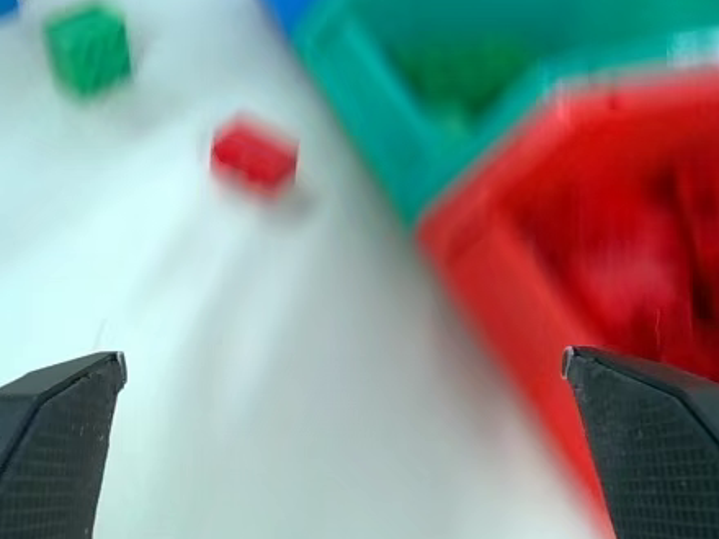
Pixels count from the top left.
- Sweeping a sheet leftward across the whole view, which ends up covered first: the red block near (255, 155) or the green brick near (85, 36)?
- the red block
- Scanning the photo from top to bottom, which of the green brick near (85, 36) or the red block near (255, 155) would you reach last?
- the red block
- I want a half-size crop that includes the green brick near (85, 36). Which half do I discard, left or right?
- right
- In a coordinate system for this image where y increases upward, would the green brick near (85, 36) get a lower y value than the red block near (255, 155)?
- no
